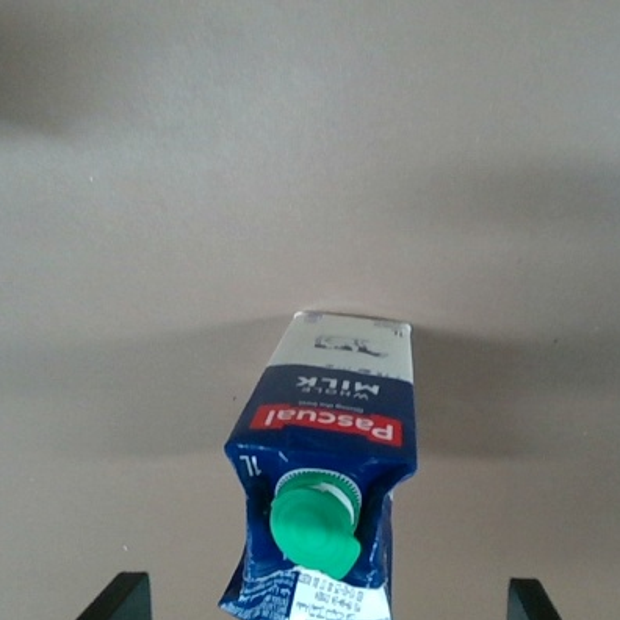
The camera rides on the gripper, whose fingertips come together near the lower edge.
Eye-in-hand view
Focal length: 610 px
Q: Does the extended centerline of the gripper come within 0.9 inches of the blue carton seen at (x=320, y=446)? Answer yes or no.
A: No.
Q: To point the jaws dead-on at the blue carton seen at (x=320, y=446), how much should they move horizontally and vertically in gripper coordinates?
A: Left 0.3 inches and up 1.4 inches.
